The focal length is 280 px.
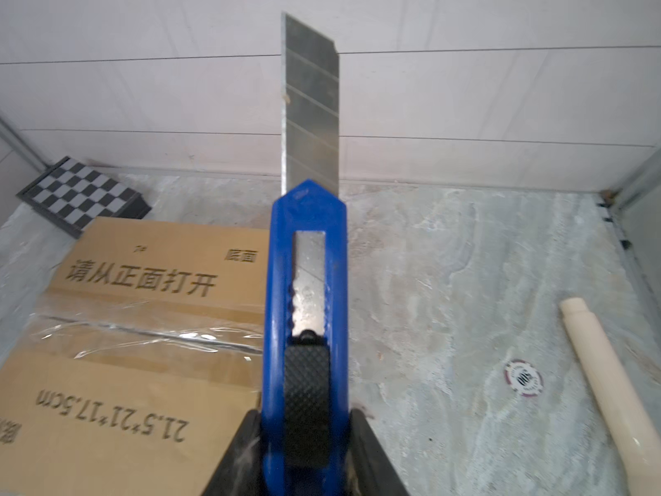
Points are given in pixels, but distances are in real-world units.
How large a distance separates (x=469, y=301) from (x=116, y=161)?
30.35 inches

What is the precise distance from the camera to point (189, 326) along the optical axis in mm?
199

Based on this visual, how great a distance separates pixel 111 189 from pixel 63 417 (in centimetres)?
46.6

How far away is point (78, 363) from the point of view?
0.606ft

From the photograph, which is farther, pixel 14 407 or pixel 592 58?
pixel 592 58

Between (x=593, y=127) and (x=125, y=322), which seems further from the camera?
(x=593, y=127)

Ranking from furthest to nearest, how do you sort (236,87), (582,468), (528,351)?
(236,87), (528,351), (582,468)

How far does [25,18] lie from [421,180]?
0.697 metres

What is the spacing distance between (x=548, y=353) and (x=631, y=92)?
33.9 centimetres

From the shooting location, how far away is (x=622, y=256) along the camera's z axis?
0.475 metres

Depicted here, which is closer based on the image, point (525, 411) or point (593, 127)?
point (525, 411)

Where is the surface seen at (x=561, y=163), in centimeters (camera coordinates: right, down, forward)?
(37.5, -12.8, 52.0)

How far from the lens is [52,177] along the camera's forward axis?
20.80 inches

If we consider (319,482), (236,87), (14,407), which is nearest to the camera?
(319,482)

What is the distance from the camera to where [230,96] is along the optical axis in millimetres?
478

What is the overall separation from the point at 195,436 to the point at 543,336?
433 mm

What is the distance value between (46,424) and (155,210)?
430 millimetres

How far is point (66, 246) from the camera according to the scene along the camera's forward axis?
0.478 m

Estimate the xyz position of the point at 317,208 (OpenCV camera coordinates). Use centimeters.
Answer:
(-0.5, -1.1, 8.5)

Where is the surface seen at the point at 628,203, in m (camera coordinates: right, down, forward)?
(0.486, -0.067, 0.531)

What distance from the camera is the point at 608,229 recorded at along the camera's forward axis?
50.3 centimetres

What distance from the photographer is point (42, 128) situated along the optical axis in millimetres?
556

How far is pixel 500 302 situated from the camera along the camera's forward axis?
1.386 ft
